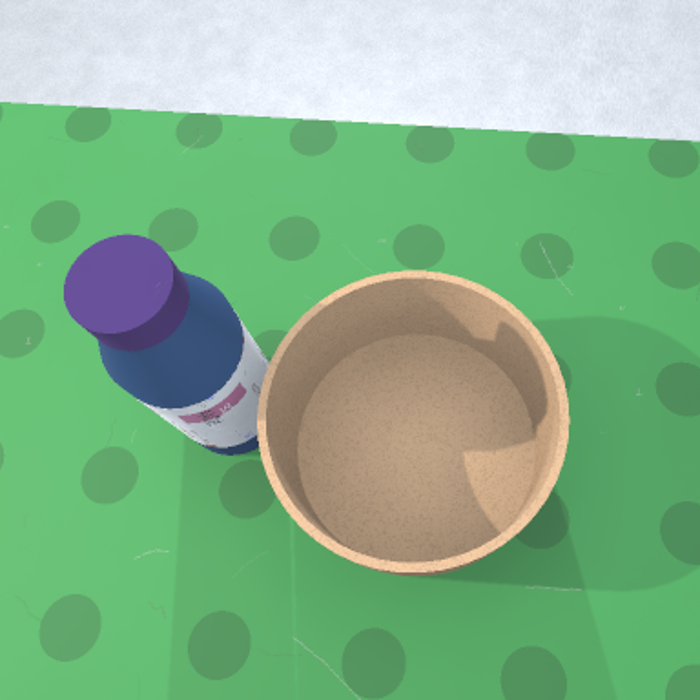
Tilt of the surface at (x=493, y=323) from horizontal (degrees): 89°
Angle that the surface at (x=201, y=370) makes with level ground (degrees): 71°
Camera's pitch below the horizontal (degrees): 68°
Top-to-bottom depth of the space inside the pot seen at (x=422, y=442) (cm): 5.1 centimetres
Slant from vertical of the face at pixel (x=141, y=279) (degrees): 90°
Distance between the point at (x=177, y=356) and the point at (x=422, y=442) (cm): 11.5 centimetres
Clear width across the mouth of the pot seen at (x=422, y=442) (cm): 10.1 centimetres
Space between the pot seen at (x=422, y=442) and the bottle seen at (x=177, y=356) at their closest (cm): 0.5 centimetres
